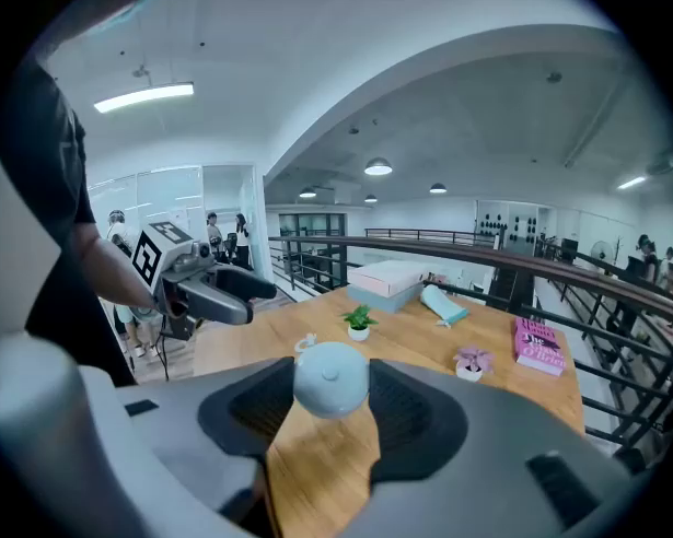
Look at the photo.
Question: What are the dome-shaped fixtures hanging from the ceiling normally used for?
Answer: Lighting the room

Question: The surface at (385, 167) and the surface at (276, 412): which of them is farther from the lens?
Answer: The surface at (385, 167), by depth.

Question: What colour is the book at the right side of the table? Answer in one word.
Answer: Pink

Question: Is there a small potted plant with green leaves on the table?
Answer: Yes, a small green plant in a white pot is on the table.

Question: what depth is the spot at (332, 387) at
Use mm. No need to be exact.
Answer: I'd say 93 mm.

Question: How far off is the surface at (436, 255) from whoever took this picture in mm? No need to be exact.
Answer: I'd say 835 mm.

